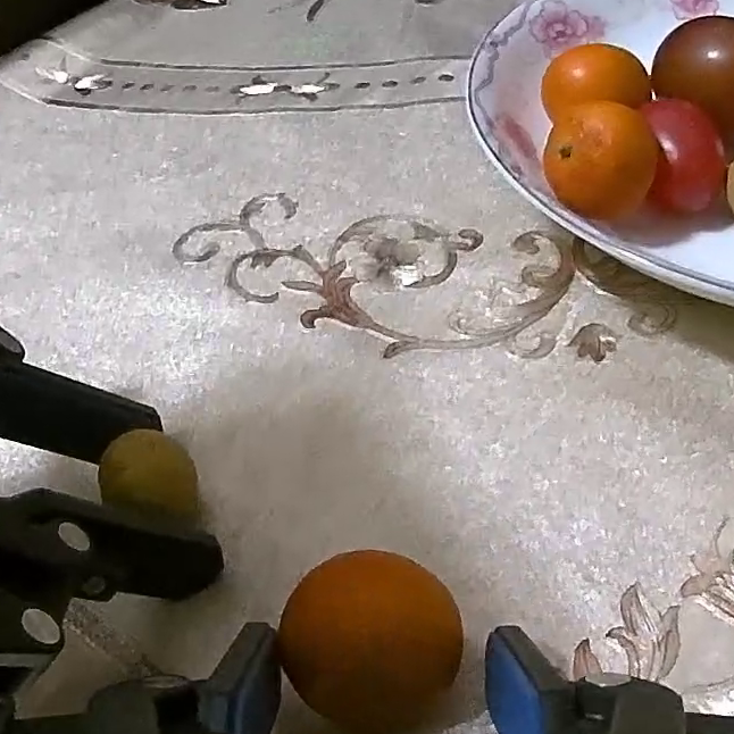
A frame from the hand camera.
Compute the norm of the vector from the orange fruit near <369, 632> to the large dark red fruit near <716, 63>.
Roughly 185 mm
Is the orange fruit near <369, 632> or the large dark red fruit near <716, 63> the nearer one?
The orange fruit
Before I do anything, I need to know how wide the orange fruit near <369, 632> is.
Roughly 30 mm
